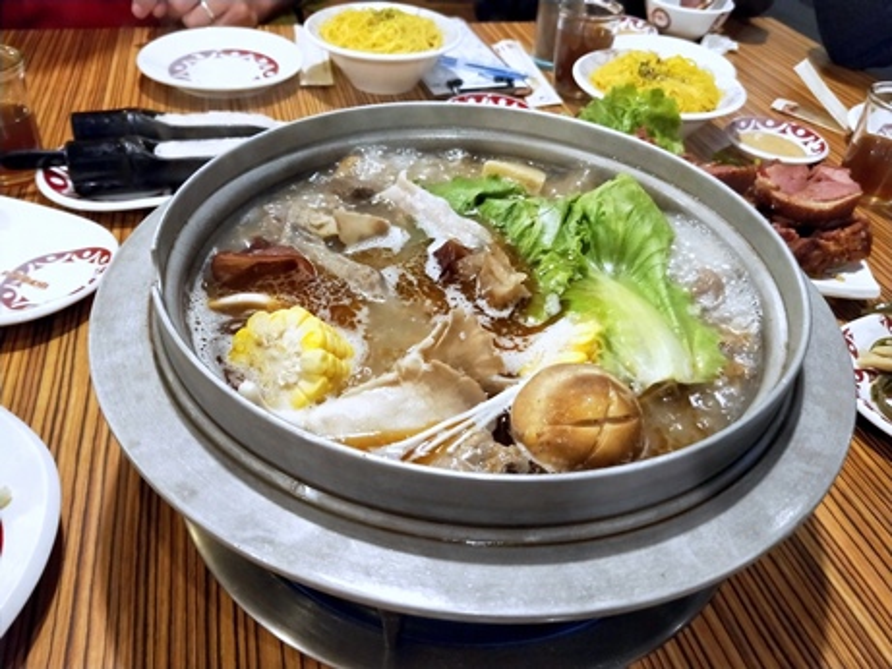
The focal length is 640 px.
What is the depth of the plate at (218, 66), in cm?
68.6
